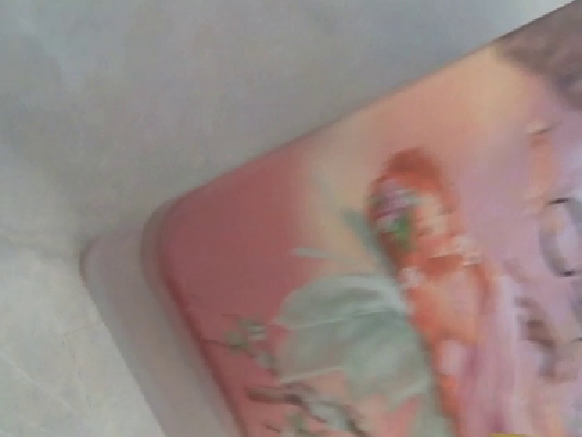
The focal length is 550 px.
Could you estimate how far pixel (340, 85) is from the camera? 258 millimetres
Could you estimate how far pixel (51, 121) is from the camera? 182 millimetres
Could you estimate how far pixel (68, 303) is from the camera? 177 millimetres
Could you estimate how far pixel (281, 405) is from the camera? 121 millimetres
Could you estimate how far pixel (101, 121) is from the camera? 192 millimetres
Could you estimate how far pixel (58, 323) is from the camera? 175 millimetres
